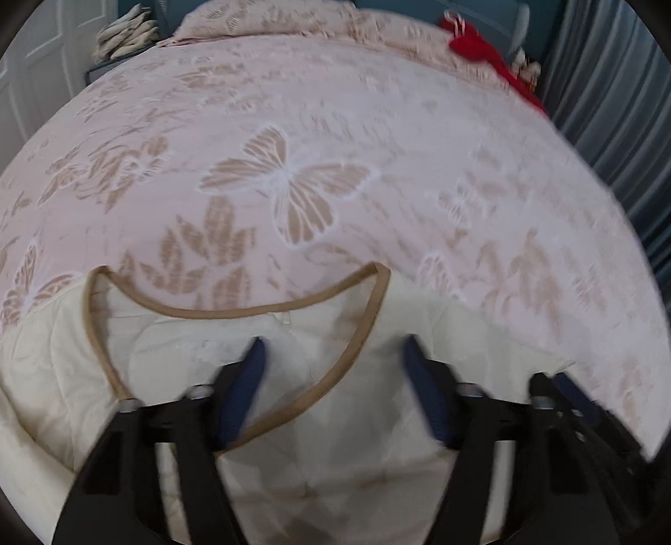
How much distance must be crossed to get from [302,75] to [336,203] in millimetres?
335

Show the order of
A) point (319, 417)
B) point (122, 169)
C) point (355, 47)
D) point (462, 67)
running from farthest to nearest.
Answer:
point (462, 67) > point (355, 47) > point (122, 169) > point (319, 417)

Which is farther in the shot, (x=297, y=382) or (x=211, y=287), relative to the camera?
(x=211, y=287)

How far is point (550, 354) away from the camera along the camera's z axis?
6.36 inches

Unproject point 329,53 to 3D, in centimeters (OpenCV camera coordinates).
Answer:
(-1.4, -54.7, 49.2)

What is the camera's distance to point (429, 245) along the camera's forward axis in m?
0.196

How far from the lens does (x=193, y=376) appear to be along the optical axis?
4.80 inches

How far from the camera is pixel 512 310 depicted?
0.178 meters

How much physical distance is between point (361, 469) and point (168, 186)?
0.819 ft

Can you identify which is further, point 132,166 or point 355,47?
point 355,47

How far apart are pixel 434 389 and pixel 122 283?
0.628ft

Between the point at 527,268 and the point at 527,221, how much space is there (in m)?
0.084

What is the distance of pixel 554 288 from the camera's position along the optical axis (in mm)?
203

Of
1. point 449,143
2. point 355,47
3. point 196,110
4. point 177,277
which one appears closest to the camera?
point 177,277

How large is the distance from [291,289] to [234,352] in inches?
2.00

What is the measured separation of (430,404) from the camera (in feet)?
0.268

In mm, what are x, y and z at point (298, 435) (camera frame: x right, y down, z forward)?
(-18, 80, 111)

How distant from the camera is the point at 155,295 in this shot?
14.0 cm

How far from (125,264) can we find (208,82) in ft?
1.196

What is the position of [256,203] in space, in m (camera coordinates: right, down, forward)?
(-0.060, -0.053, 0.191)

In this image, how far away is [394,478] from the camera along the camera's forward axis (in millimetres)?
106

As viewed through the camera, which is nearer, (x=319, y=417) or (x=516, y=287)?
(x=319, y=417)

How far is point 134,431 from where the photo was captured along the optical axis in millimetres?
50
